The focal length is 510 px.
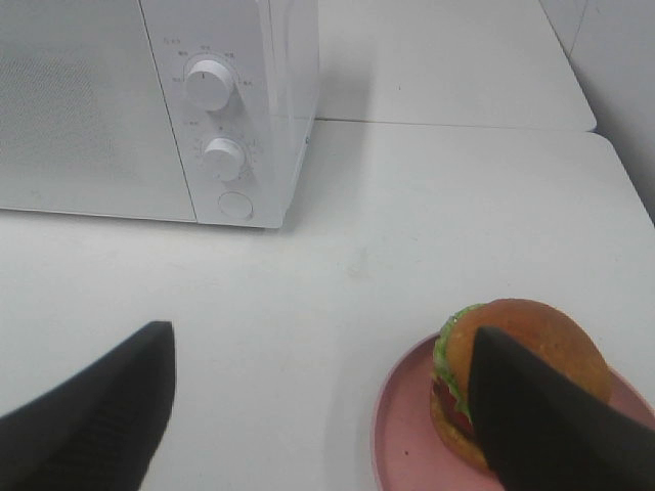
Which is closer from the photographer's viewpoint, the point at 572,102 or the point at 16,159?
the point at 16,159

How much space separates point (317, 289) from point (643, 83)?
0.487 metres

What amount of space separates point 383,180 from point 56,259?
0.367 metres

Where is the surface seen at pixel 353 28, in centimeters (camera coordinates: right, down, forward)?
(4.5, -35.4, 91.5)

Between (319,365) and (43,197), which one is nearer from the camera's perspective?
(319,365)

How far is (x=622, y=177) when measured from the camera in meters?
0.601

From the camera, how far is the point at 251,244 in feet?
1.772

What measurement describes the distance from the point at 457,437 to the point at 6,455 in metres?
0.328

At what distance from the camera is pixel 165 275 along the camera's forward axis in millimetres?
512

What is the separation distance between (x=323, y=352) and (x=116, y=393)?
0.358 metres

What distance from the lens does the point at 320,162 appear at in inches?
25.24

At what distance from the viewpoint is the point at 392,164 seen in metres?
0.634

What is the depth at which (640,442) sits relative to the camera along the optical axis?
0.239 feet

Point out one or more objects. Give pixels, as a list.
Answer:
- burger [532,331]

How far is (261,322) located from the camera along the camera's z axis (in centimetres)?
46.6

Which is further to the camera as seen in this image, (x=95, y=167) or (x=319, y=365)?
(x=95, y=167)

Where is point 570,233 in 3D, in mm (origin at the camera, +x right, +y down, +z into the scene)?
(252, 7, 537)

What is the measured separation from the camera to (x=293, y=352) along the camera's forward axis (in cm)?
44.1
